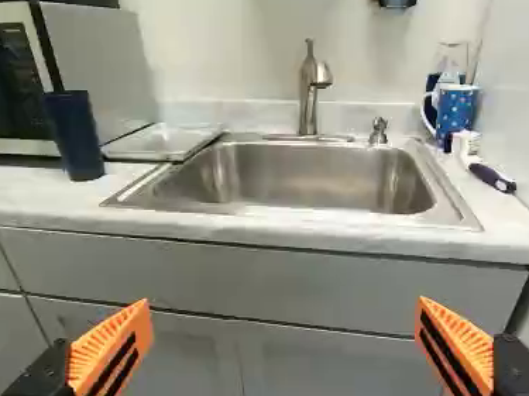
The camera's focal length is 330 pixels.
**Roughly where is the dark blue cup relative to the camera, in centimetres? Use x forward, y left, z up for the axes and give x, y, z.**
(60.9, 39.2, 22.9)

